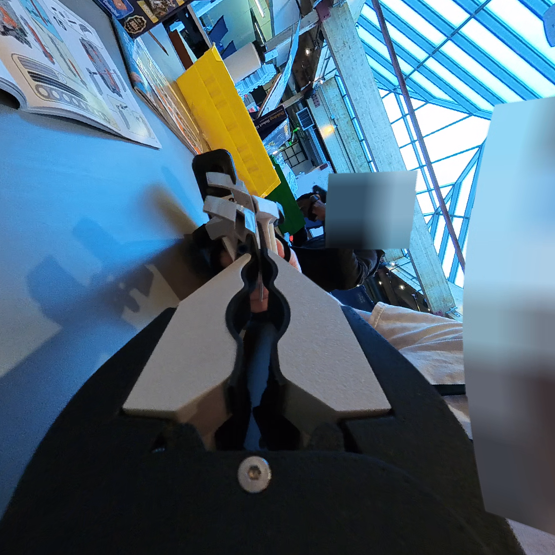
quick q: the spot at (251, 192) farther from cam than the spot at (114, 199)? Yes or no? Answer: Yes
quick q: the spot at (249, 145) farther from cam than the spot at (554, 24)? Yes or no? Answer: No
quick q: the spot at (321, 377) farther from cam than the spot at (9, 297)? Yes or no? Answer: No
What's the distance from my viewpoint to the spot at (132, 293)? Answer: 16.7 centimeters
Tell me the distance between the spot at (321, 377) and the spot at (251, 192). Answer: 59.1 centimeters
How far do you reckon the spot at (114, 199) is from the spot at (554, 24)? Answer: 309.5 centimeters
Q: distance between the spot at (9, 297) and the spot at (249, 145)? Answer: 56.2 centimeters
